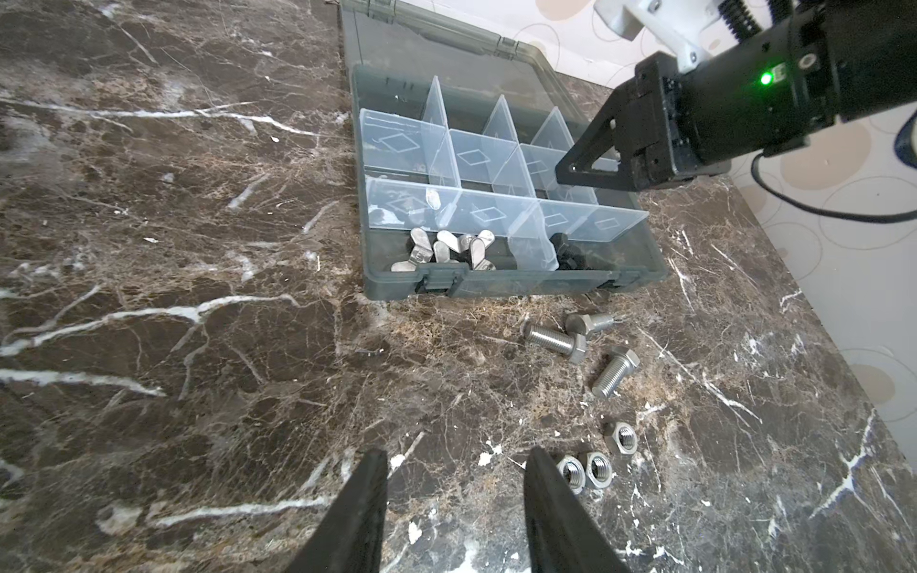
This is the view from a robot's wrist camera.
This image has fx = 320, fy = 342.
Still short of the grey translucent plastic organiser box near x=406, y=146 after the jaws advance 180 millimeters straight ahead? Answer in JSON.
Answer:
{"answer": true}
